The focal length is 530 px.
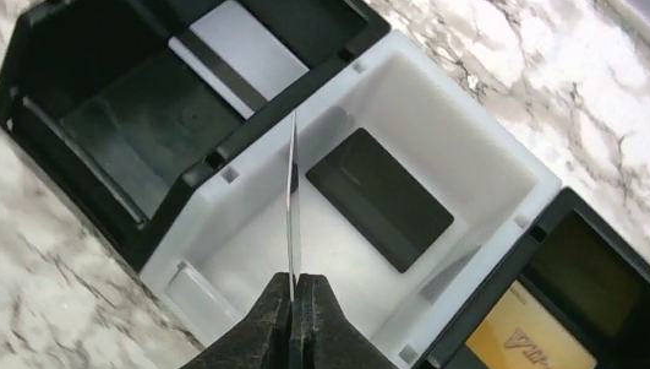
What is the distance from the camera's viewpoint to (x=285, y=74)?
349mm

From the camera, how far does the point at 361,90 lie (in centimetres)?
28.6

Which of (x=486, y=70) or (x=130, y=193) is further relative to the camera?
(x=486, y=70)

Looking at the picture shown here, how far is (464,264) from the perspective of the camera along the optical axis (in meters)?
0.249

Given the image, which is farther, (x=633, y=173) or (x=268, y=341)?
(x=633, y=173)

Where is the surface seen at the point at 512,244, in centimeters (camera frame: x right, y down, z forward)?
(8.8, 2.8, 24.9)

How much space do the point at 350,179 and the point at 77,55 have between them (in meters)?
0.168

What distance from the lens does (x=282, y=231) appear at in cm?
31.3

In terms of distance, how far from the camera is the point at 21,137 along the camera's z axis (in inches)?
10.78

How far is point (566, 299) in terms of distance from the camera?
313 mm

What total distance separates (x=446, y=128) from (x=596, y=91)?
0.181 m

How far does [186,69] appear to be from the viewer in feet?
1.120

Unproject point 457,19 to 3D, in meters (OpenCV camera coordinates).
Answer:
(0.099, -0.123, 0.404)

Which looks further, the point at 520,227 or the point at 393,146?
the point at 393,146

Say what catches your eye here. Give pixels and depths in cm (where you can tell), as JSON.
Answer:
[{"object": "silver-grey card", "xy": [247, 43], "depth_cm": 35.2}, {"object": "white tray", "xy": [486, 141], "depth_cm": 27.9}, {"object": "black tray", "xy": [45, 68], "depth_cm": 27.6}, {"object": "gold card", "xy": [529, 343], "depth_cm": 31.2}, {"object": "dark card", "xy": [378, 199], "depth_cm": 32.8}, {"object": "thin credit card", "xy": [293, 196]}]

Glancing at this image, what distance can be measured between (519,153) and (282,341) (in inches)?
8.29

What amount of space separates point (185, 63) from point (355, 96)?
12.4 cm

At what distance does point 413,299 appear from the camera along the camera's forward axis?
0.964ft
